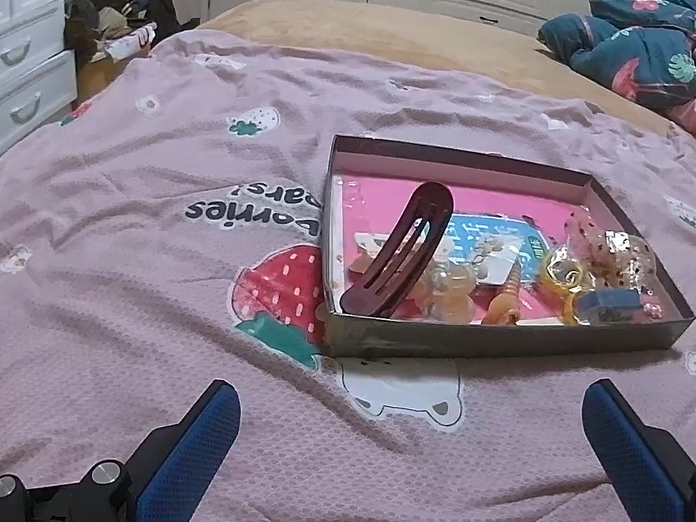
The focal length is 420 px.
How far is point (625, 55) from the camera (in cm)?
108.0
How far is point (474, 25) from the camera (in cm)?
148.4
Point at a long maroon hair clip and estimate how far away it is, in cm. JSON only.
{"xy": [396, 253], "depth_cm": 27.4}
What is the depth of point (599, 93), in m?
1.051
